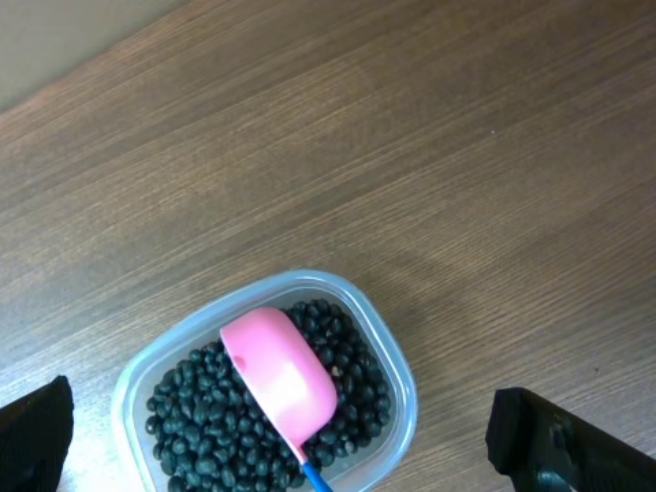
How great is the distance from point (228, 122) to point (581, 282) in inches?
11.05

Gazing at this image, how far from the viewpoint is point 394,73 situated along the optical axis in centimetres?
35.3

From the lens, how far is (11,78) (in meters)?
0.371

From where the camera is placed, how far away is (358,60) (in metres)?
0.360

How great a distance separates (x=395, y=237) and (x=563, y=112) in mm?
150

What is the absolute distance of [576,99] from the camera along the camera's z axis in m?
0.332

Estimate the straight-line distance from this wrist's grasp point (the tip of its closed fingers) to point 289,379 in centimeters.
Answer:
12.4

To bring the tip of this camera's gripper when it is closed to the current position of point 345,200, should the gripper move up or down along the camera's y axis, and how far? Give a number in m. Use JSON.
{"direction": "up", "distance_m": 0.068}

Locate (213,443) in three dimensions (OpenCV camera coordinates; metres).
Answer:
(-0.063, 0.108, 0.237)

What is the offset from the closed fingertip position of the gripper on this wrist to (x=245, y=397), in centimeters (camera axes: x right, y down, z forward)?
(-3.8, 5.0, 15.1)

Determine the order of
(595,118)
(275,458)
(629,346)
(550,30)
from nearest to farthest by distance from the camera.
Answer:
(275,458), (629,346), (595,118), (550,30)

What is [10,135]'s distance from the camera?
1.248 feet

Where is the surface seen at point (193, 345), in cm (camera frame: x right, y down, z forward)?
(-7.9, 5.8, 25.3)

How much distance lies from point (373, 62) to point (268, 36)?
9.5 cm

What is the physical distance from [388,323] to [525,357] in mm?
87

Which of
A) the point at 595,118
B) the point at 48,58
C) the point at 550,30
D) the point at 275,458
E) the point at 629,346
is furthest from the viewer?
the point at 48,58

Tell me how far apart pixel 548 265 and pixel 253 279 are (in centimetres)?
20.0

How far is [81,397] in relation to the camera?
1.026 ft

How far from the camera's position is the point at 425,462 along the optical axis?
11.08 inches

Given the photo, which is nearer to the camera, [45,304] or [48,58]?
[45,304]

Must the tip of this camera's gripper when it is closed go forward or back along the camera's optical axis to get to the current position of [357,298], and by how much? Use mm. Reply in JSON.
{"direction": "forward", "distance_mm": 145}

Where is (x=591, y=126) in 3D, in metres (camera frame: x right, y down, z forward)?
(0.183, -0.084, 0.326)

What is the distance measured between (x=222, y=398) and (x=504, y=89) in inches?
11.54

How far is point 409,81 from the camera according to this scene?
1.148 ft

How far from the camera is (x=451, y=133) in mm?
335

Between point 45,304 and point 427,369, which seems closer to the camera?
point 427,369

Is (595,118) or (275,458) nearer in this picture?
(275,458)
